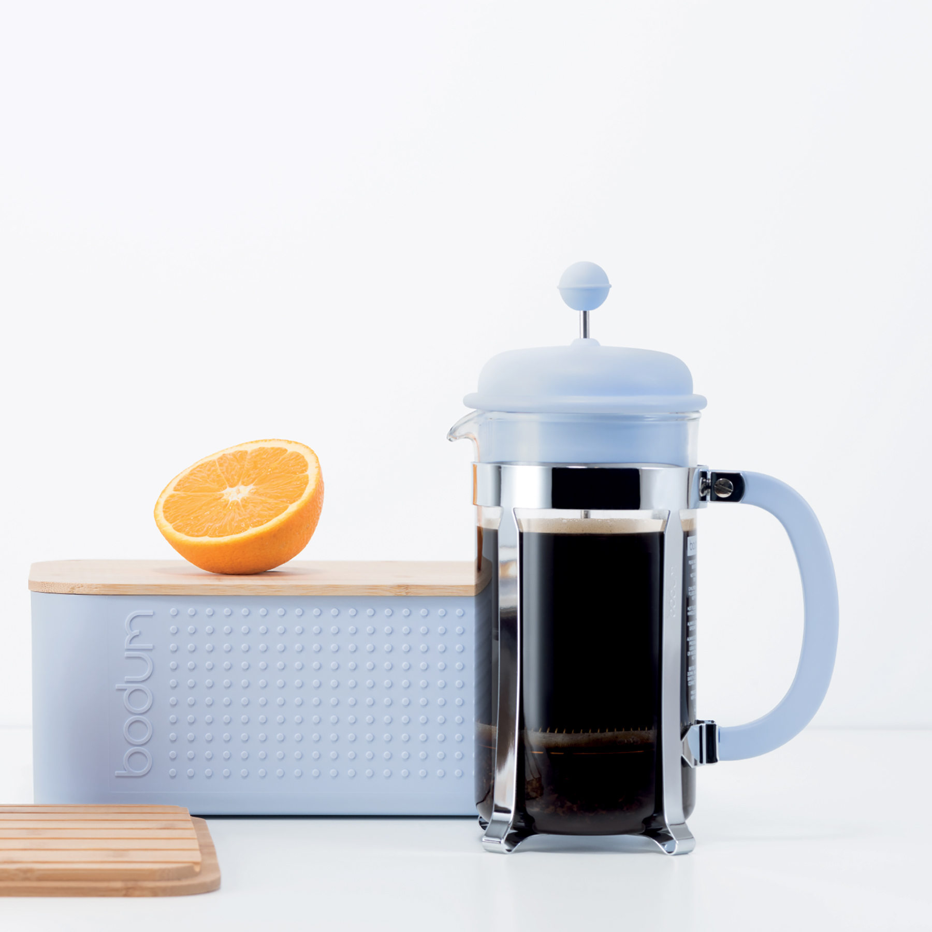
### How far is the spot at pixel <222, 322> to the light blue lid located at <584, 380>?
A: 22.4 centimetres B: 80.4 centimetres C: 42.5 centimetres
C

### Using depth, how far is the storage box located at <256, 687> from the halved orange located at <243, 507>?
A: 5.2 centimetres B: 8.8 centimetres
B

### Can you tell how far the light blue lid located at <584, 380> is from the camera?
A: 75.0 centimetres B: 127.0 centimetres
A

